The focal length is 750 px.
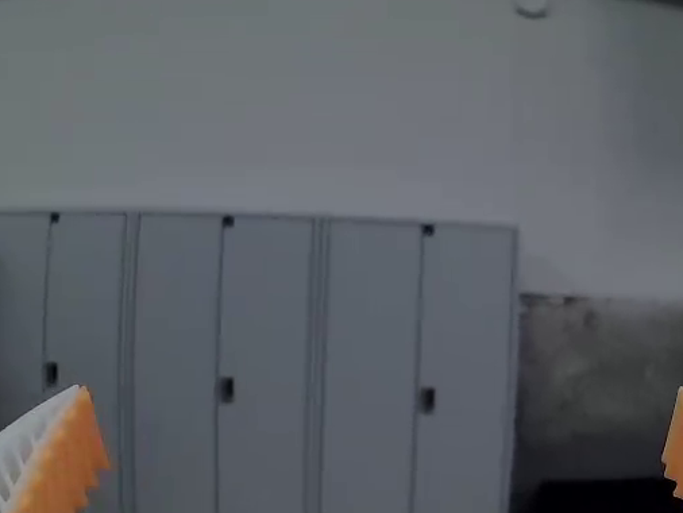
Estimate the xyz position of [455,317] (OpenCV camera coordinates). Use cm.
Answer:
(46.5, 25.0, 301.8)

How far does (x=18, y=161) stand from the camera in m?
3.75

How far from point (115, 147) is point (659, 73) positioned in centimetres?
296.9

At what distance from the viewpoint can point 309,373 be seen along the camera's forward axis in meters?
3.05

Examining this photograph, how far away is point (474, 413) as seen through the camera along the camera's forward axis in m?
3.02

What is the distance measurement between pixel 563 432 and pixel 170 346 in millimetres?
2070

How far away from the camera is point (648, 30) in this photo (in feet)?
12.06

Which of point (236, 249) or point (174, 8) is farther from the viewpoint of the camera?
point (174, 8)

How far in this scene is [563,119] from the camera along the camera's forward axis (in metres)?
3.67

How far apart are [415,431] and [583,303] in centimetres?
126.2

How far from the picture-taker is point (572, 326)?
370.3 centimetres

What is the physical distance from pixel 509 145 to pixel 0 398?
283.5cm

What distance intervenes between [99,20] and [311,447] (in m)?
2.56

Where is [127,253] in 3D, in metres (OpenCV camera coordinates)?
(-0.927, -0.021, 3.088)

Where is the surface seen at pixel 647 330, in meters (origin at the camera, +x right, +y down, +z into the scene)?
(1.618, 0.382, 3.667)

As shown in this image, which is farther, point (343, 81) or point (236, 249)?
point (343, 81)

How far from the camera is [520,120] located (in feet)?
12.05

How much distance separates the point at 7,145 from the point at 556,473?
354.5cm

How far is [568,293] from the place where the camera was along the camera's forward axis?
3.68m

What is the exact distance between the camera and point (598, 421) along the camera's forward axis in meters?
3.69
